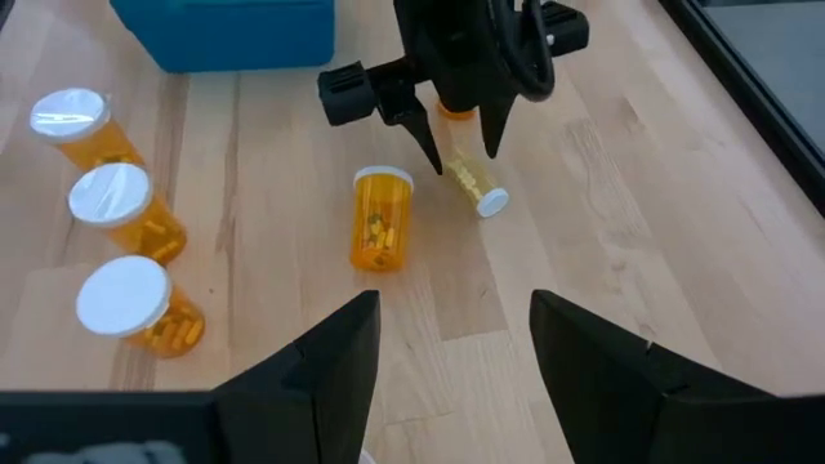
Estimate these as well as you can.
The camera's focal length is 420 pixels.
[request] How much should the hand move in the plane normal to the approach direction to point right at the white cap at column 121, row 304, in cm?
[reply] left: 16.5cm, down: 5.6cm
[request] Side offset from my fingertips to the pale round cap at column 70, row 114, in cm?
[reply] left: 24.4cm
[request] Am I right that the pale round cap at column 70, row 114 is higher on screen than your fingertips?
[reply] yes
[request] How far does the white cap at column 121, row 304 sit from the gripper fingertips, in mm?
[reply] 199mm
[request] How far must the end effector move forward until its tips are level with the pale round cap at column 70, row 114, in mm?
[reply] 194mm
